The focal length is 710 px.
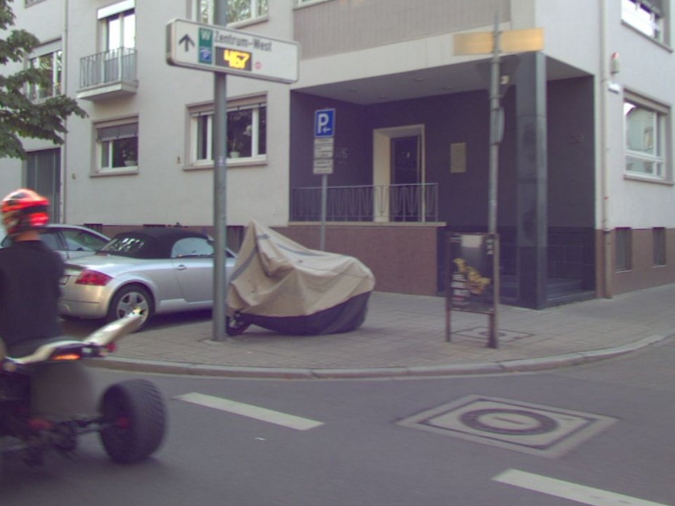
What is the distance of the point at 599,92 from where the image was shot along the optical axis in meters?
13.3

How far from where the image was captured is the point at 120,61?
61.4 ft

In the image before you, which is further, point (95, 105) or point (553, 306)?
point (95, 105)

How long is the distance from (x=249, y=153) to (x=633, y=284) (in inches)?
386

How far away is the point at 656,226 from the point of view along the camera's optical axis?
1605 cm

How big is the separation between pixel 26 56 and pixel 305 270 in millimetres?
7495

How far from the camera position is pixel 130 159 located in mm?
18961

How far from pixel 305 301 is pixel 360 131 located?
8.65 meters

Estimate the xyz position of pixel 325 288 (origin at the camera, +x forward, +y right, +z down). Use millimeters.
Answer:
(8744, -157, 410)

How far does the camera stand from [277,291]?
8257 mm

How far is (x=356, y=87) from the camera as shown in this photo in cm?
1426

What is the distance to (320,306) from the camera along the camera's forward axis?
28.5ft

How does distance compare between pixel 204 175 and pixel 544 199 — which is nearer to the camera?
pixel 544 199

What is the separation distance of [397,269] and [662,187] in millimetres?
7155

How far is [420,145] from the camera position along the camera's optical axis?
16.1 metres

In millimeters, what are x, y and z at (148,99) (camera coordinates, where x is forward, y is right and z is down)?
(17655, -4810, -3800)

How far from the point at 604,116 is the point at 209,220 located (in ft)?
28.3

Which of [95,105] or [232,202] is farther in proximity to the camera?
[95,105]

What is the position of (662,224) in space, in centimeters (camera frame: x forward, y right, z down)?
(1617, 720, -62)

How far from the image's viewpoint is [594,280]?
13451mm

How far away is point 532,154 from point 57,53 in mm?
14649

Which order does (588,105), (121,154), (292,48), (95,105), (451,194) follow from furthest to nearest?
(121,154) > (95,105) > (451,194) > (588,105) > (292,48)

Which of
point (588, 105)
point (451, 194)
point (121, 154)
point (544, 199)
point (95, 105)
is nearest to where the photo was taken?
point (544, 199)
